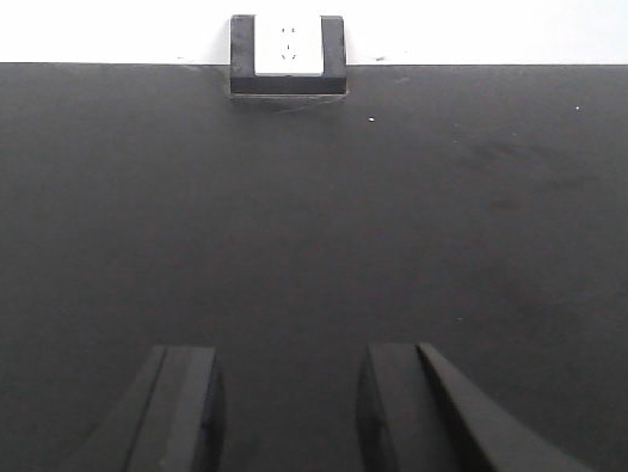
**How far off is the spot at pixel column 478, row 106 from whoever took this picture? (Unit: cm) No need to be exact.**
72 cm

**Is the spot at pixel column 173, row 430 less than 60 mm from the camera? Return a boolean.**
False

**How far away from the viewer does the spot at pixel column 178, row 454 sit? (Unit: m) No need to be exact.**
0.08 m

